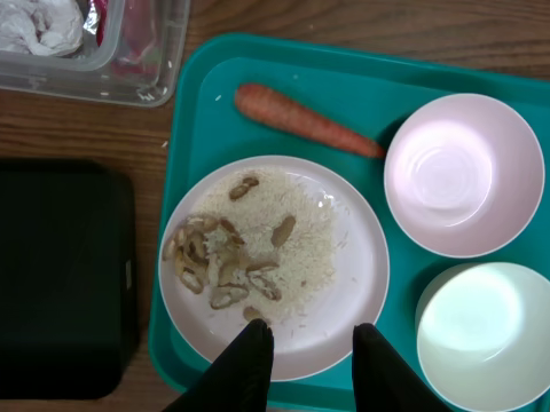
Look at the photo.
Q: Held up as a printed transparency and seen from its printed side, which side of the white tissue would the carrot be on, right or left?
A: Right
Q: Rotate this picture by 180°. Which side is the white tissue on relative to the carrot, right or left?
A: Right
